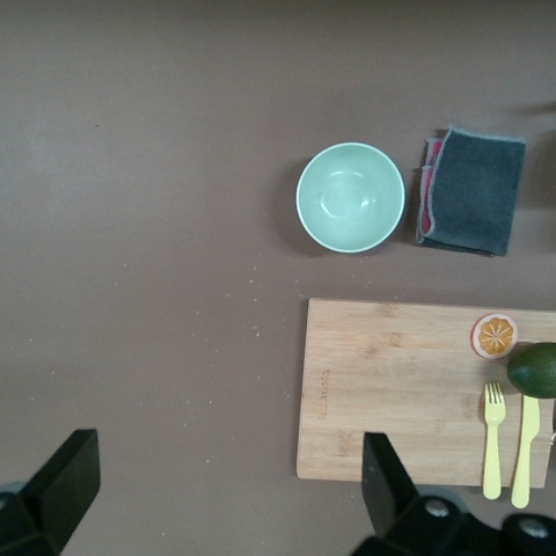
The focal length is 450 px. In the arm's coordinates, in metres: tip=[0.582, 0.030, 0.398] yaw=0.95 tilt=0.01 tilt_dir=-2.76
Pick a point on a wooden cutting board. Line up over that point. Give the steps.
Wooden cutting board: at (394, 370)
Where the gripper would land: (254, 292)
Offset right in the image ≈ 0.174 m
Offset up in the image ≈ -0.099 m
Image right, in the arm's axes = (cos(yaw), sin(yaw)) = (cos(0.95), sin(0.95)) = (0.582, 0.813)
Image up, in the arm's axes = (-sin(yaw), cos(yaw)) = (-0.813, 0.582)
Move = offset right × image right + offset up × image up = 0.174 × (0.582, 0.813) + (-0.099) × (-0.813, 0.582) = (0.182, 0.084) m
Goal = tip + move = (0.582, 0.030) + (0.182, 0.084) = (0.764, 0.114) m
Length of the move = √(0.182² + 0.084²) = 0.200 m
Lined up before moving (within 0.02 m)? 0.200 ≥ 0.02, so no
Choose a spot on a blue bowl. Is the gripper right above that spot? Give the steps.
Blue bowl: at (350, 199)
Where the gripper would land: (254, 292)
Offset right in the image ≈ 0.115 m
Offset up in the image ≈ 0.111 m
Image right, in the arm's axes = (cos(yaw), sin(yaw)) = (cos(0.95), sin(0.95)) = (0.582, 0.813)
Image up, in the arm's axes = (-sin(yaw), cos(yaw)) = (-0.813, 0.582)
Move = offset right × image right + offset up × image up = 0.115 × (0.582, 0.813) + 0.111 × (-0.813, 0.582) = (-0.023, 0.158) m
Goal = tip + move = (0.582, 0.030) + (-0.023, 0.158) = (0.559, 0.188) m
Length of the move = √((-0.023)² + 0.158²) = 0.160 m
Lined up (within 0.02 m)? 0.160 ≥ 0.02, so no
